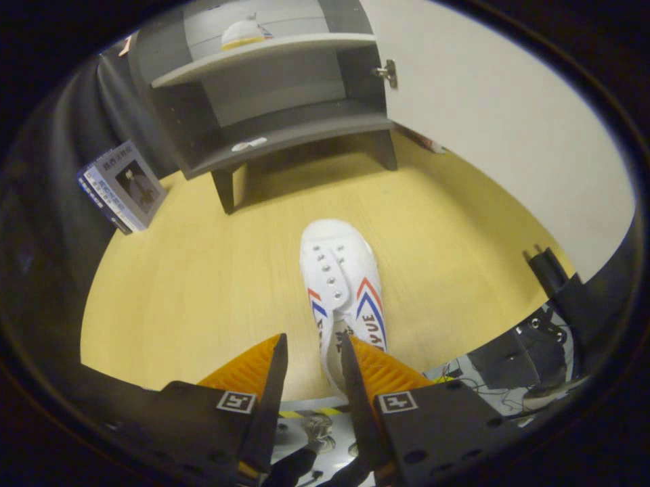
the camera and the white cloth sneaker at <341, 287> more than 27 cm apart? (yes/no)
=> no
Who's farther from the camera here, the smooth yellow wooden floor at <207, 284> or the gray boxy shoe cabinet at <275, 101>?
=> the gray boxy shoe cabinet
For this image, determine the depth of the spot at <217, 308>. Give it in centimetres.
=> approx. 27.6 cm
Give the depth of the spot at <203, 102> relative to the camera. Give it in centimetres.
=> approx. 33.4 cm
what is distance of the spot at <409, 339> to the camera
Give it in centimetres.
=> approx. 21.9 cm
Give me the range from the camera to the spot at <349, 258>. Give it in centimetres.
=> approx. 23.0 cm
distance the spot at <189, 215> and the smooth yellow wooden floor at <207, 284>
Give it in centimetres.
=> approx. 21.0 cm
